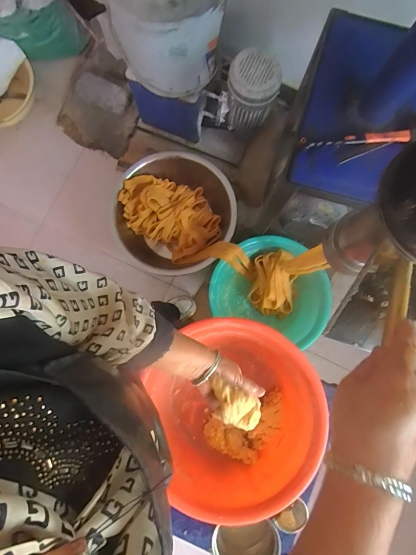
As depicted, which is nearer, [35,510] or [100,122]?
[35,510]

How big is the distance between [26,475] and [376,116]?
2.670 ft

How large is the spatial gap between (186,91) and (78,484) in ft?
3.508

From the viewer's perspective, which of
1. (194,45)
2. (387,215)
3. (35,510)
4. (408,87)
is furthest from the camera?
(194,45)

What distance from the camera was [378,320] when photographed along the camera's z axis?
368mm

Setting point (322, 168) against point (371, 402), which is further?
point (322, 168)

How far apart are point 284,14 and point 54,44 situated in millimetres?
850

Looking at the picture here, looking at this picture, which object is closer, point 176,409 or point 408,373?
point 408,373

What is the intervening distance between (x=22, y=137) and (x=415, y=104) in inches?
54.47

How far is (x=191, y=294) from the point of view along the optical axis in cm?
132.5

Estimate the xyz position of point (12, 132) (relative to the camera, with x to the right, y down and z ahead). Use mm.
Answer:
(-791, -587, 1319)

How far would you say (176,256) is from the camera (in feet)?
4.239

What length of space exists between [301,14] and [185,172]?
25.09 inches

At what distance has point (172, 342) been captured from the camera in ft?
1.546

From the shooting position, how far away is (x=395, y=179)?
1.087 feet

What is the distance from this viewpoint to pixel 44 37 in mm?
1193

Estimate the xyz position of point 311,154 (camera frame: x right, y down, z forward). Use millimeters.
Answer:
(221, -262, 694)

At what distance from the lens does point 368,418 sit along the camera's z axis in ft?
0.845

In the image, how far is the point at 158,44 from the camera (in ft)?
2.645

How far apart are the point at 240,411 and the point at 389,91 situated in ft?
2.241

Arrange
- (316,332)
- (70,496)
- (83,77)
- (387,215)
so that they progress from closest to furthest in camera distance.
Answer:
(70,496), (387,215), (316,332), (83,77)

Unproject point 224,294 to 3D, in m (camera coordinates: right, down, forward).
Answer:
(0.064, 0.068, 1.279)

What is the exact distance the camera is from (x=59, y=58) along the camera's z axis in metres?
1.336
